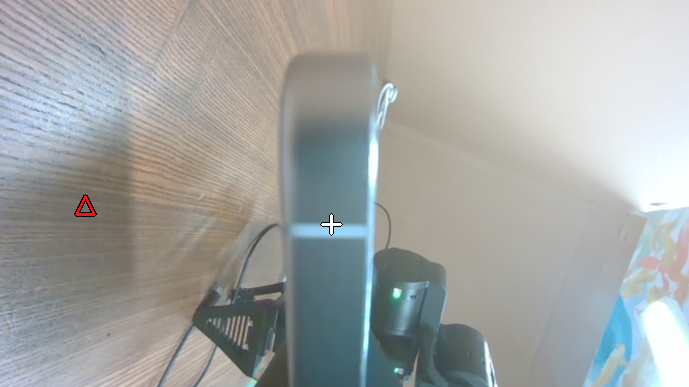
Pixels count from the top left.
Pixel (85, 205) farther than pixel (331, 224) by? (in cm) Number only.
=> 11.6
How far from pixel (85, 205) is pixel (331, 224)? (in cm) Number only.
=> 16.3
